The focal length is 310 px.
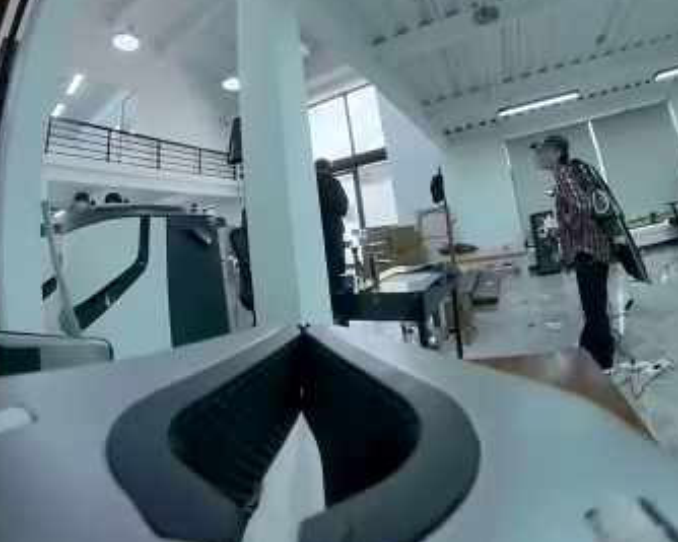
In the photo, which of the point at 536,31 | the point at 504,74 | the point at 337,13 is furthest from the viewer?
the point at 504,74

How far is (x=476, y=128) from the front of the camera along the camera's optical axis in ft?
15.363

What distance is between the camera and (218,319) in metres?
1.308

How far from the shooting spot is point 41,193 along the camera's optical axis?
55.5cm

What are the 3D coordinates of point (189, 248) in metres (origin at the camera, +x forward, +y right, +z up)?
(1.201, -0.619, 0.070)

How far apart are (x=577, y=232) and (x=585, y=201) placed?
206 mm

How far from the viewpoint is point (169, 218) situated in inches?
44.25

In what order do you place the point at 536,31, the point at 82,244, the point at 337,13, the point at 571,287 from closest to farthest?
the point at 82,244 < the point at 337,13 < the point at 536,31 < the point at 571,287

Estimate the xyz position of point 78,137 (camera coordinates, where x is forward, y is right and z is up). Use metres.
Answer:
(4.540, -5.362, 2.406)

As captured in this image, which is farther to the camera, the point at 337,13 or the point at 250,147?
the point at 337,13

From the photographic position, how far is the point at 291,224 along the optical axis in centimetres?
110.7

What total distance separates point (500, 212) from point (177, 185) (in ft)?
21.825

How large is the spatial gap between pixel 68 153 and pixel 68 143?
0.242 m

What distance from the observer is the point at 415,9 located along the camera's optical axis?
74.62 inches

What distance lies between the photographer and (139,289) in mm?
1035

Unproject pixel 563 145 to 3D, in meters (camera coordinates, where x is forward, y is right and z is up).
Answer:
(1.799, 1.600, 0.766)

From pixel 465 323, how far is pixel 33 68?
3.583 metres

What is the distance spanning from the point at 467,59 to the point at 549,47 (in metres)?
0.982

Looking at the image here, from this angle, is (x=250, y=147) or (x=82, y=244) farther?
(x=250, y=147)

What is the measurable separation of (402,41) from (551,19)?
5.099 ft

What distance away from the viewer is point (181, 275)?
1171 millimetres

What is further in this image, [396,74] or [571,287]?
[571,287]

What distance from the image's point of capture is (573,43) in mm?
2397
